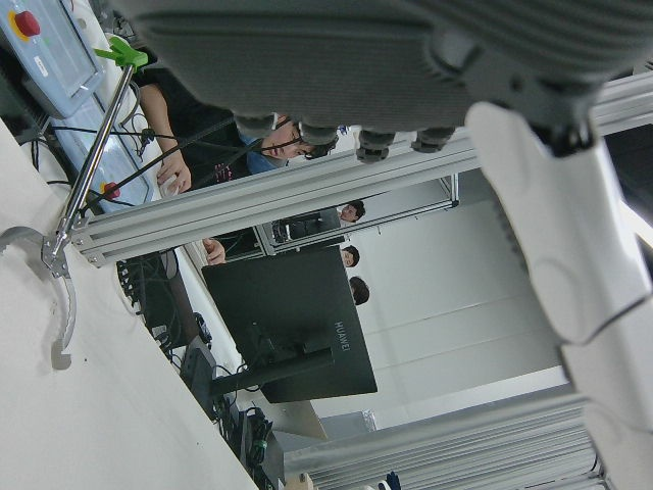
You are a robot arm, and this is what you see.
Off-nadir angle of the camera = 89 deg
